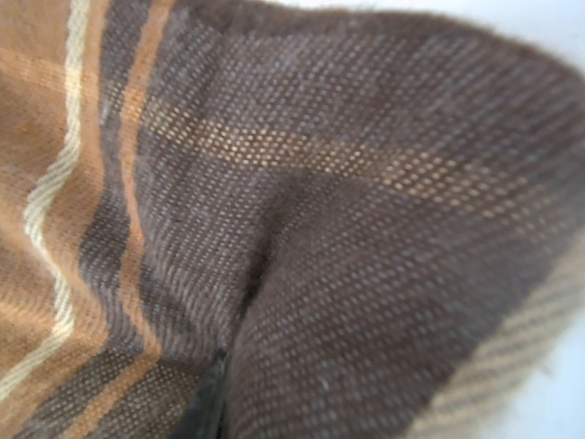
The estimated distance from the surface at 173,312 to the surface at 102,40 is 92 millimeters.
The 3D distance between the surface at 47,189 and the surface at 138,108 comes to 44 millimeters.
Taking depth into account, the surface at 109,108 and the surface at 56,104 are 23 millimeters apart.
